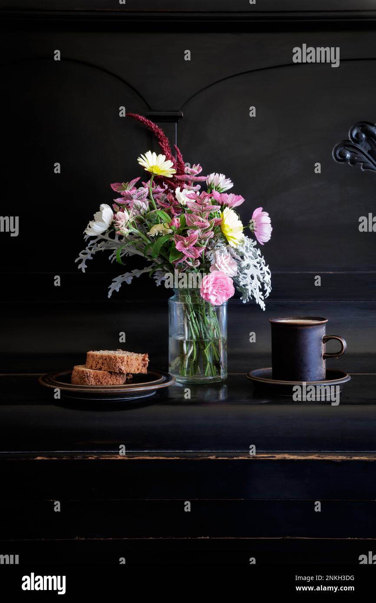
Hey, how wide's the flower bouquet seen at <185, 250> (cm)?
about 27.4 cm

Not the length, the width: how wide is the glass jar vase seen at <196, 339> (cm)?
about 8.3 cm

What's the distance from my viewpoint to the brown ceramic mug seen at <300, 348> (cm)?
about 113.3 cm

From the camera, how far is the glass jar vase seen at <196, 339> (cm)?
about 118.5 cm

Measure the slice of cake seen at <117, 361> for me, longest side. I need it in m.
about 0.084 m

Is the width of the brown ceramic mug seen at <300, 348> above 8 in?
no

